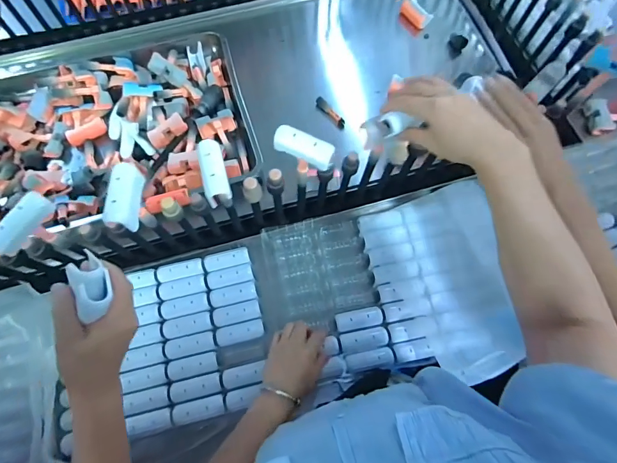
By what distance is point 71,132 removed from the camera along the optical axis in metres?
0.71

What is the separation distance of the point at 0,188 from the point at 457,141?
0.80m

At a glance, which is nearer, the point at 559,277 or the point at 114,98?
the point at 559,277

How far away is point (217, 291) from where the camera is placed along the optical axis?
1.941 feet

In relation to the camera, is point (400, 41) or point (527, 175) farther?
point (400, 41)

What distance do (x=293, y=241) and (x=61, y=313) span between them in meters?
0.38

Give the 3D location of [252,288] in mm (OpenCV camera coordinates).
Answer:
(-96, 95, 599)

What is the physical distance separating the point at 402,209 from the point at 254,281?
11.54 inches

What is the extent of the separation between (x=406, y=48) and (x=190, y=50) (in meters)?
0.69

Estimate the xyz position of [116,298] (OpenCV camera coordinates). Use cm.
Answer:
(-19.6, 6.9, 35.7)

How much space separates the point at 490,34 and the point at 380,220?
1.831 ft

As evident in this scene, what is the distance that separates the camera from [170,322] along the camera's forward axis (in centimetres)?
57.2

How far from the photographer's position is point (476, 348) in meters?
0.55

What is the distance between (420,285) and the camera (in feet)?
1.98

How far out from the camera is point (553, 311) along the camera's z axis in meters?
0.36

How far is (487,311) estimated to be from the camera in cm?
58.4

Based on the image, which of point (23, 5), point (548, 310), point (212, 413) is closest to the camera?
point (548, 310)

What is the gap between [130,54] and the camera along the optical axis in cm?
80.6

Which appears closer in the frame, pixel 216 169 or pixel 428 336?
pixel 216 169

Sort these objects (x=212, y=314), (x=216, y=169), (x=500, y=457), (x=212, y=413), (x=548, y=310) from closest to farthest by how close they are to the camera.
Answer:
(x=500, y=457) → (x=548, y=310) → (x=216, y=169) → (x=212, y=413) → (x=212, y=314)

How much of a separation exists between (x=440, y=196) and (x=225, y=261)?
39.7cm

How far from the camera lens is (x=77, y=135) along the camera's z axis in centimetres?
71.6

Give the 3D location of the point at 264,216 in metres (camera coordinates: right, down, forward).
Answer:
(-0.081, -0.027, 0.648)
